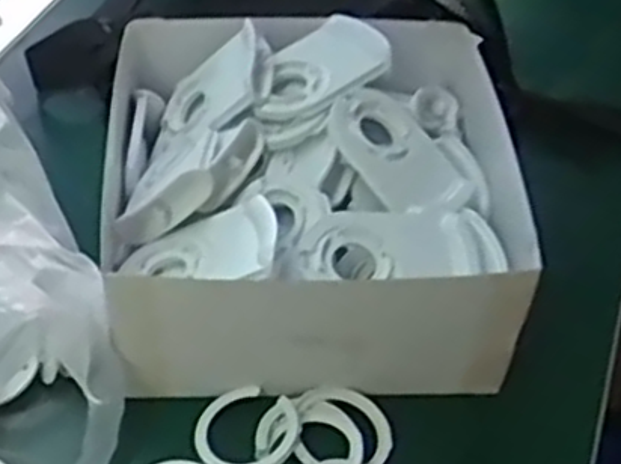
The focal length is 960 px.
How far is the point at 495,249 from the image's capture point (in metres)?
0.48

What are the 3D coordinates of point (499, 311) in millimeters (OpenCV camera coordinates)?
(88, 37, 450)

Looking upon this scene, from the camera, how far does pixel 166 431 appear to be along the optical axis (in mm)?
482

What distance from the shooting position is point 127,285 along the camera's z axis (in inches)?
16.62

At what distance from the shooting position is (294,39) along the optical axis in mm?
561

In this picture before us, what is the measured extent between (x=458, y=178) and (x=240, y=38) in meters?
0.14

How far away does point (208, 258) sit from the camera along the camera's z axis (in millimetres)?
458

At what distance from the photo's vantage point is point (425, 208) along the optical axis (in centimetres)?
48.3

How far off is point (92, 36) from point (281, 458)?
0.36 meters

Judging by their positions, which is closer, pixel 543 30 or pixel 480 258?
pixel 480 258

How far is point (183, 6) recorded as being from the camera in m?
0.80

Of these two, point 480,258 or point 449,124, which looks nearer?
point 480,258

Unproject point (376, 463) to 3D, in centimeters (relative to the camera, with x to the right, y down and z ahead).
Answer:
(3.1, 11.0, 45.3)

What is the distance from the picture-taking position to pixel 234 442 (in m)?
0.46

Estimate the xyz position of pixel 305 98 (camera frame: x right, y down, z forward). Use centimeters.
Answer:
(-0.3, -7.3, 52.8)

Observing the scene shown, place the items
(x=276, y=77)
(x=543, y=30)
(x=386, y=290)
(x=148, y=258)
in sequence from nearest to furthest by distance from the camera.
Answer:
(x=386, y=290)
(x=148, y=258)
(x=276, y=77)
(x=543, y=30)

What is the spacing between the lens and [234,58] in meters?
0.54

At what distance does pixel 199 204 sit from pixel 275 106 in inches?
3.29

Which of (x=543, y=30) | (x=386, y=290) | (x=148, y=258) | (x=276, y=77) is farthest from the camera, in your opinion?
(x=543, y=30)

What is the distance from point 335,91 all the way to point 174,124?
10.1 cm

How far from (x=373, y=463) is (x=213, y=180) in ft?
0.52

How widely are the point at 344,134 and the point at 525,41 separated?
0.49 m
